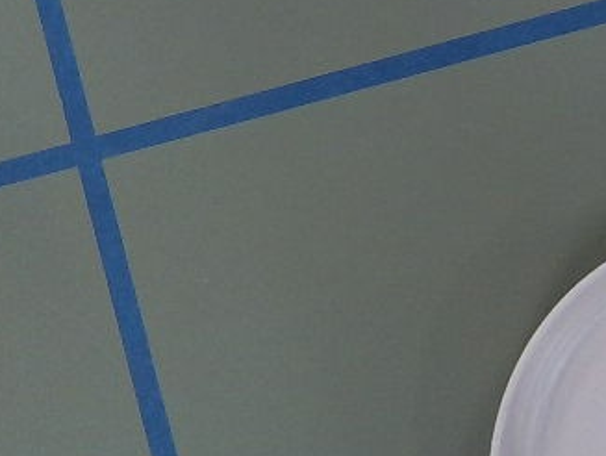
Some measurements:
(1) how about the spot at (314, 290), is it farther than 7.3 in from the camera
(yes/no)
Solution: Yes.
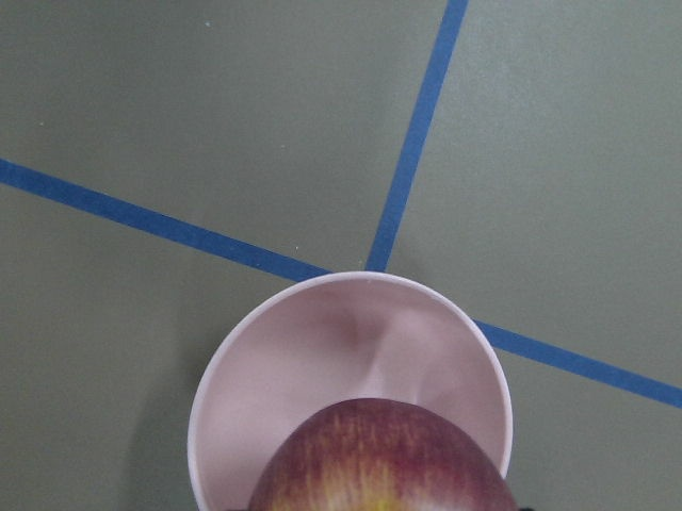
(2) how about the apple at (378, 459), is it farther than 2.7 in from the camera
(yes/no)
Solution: Yes.
